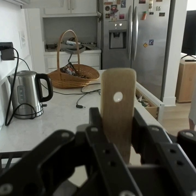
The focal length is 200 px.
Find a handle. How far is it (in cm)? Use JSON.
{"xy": [118, 109], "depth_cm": 14.3}
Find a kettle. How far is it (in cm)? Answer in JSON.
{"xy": [26, 94], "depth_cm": 83.1}
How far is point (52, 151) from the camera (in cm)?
10.4
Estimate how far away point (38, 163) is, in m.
0.095
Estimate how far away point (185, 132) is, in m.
0.121
